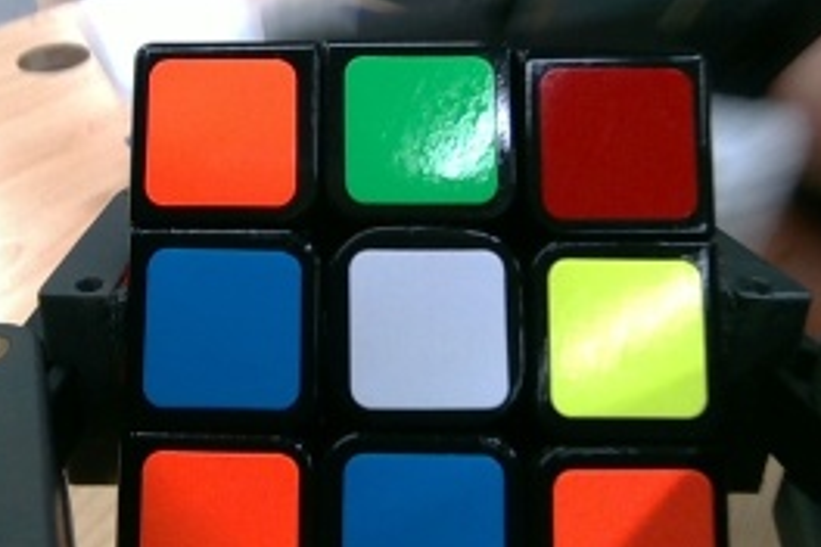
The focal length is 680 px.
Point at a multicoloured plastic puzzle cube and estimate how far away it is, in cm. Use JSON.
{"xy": [424, 399], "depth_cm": 7.2}
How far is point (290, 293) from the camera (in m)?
0.072
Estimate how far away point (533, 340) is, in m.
0.071
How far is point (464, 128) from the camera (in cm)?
7.1
